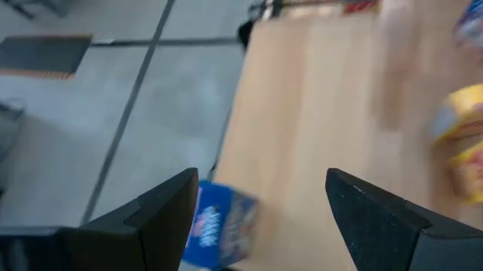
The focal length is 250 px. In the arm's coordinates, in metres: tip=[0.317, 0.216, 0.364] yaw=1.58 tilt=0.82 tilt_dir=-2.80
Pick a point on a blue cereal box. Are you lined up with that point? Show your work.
Blue cereal box: at (220, 239)
Where the gripper would land if lowered straight down: (312, 221)
Gap right in the picture ≈ -0.069 m
Gap up in the picture ≈ -0.022 m
Picture right, in the arm's axes = (cos(yaw), sin(yaw)) = (cos(1.58), sin(1.58)) = (-0.009, 1.000)
Picture up, in the arm's axes = (-sin(yaw), cos(yaw)) = (-1.000, -0.009)
Move = gap right × picture right + gap up × picture up = -0.069 × (-0.009, 1.000) + (-0.022) × (-1.000, -0.009) = (0.023, -0.069) m
Goal = tip + move = (0.317, 0.216) + (0.023, -0.069) = (0.340, 0.147) m
Distance to move = √(0.023² + (-0.069)²) = 0.073 m
Lined up (within 0.02 m)? 0.073 ≥ 0.02, so no
